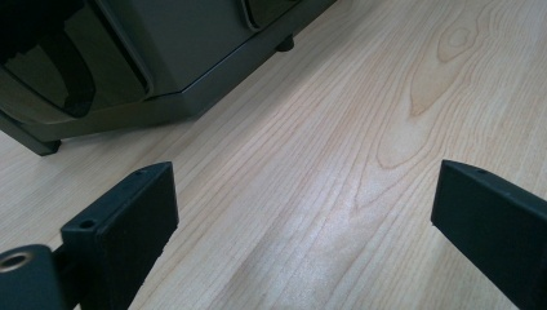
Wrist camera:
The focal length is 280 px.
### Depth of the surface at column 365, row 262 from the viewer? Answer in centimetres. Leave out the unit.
12.0

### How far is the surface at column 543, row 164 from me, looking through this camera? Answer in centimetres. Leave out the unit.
13.7

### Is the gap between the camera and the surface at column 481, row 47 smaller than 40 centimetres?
Yes

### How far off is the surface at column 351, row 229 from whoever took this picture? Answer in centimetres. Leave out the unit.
13.1

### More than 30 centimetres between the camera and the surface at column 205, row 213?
No

